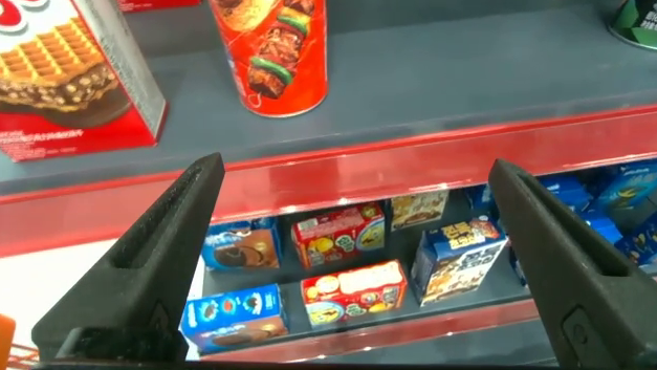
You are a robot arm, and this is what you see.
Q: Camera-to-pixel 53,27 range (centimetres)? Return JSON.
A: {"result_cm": 16.8}
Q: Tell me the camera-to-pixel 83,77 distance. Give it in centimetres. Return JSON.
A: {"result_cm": 18.8}
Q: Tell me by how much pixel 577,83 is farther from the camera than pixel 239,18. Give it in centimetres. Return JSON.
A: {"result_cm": 6.0}
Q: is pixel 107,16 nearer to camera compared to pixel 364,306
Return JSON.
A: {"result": true}
